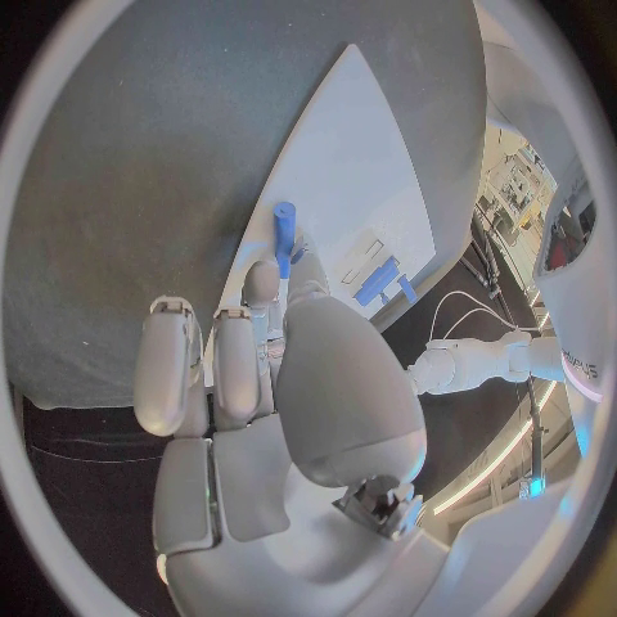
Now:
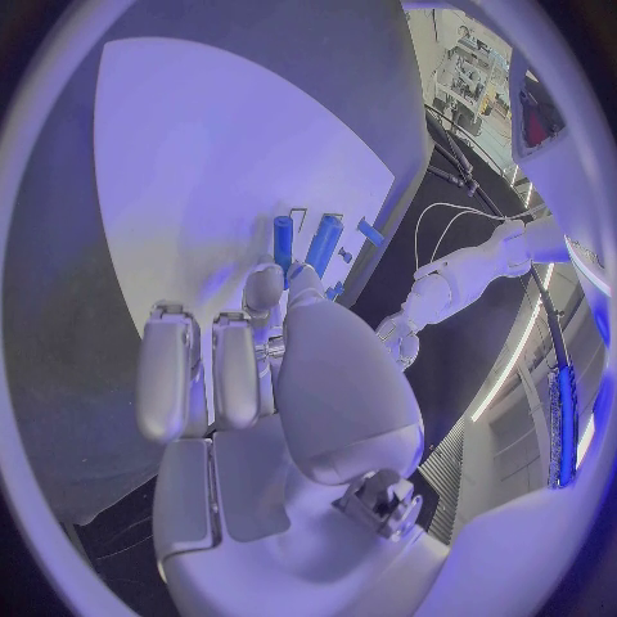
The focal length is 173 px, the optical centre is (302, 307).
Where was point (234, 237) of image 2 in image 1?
[338, 232]
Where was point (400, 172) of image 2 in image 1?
[441, 250]
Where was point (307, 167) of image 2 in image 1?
[393, 215]
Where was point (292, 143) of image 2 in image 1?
[394, 194]
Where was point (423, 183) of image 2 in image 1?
[452, 270]
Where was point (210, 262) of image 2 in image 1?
[316, 239]
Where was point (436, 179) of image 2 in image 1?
[465, 271]
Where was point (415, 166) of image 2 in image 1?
[453, 251]
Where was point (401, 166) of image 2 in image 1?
[444, 245]
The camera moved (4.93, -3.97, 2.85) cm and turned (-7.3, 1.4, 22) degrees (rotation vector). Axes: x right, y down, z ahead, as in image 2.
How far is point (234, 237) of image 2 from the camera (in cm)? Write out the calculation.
Same point in image 1: (338, 232)
Lens distortion: too large to triangulate
Depth ~ 11.0 cm
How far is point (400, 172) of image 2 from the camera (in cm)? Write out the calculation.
Same point in image 1: (441, 250)
Lens distortion: too large to triangulate
Depth ~ 28.7 cm
